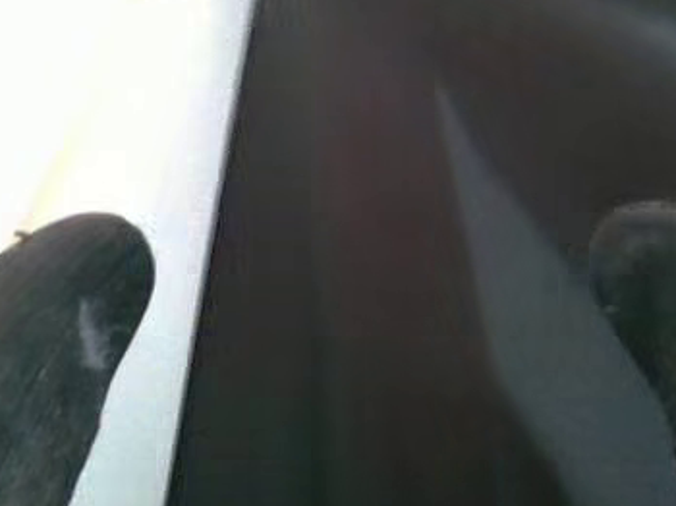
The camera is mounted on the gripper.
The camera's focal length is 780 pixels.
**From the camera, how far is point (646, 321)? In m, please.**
approximately 0.090 m

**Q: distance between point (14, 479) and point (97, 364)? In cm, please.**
approximately 1.9 cm

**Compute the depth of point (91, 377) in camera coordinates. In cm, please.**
approximately 8.4 cm

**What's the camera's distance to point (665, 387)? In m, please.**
approximately 0.088 m

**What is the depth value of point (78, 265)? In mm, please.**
approximately 84 mm

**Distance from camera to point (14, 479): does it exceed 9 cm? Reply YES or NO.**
NO

